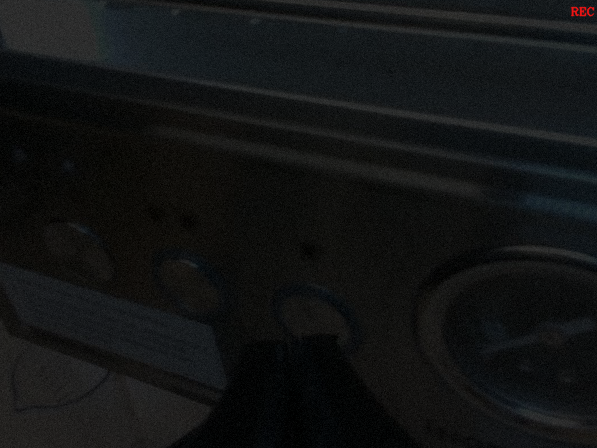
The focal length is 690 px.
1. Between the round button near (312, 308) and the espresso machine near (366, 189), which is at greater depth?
The round button.
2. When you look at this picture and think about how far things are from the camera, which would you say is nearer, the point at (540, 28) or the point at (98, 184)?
The point at (540, 28).
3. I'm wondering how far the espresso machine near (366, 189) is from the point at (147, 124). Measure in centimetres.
4.4 centimeters.
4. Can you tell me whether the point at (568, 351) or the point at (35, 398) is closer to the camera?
The point at (568, 351).
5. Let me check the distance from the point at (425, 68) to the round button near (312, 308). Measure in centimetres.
5.3 centimeters.
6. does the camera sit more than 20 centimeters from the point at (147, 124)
No.
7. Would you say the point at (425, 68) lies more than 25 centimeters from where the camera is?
No.
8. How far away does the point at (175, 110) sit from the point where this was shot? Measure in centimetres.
12.6 centimeters.
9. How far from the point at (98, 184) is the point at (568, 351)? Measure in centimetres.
9.7 centimeters.
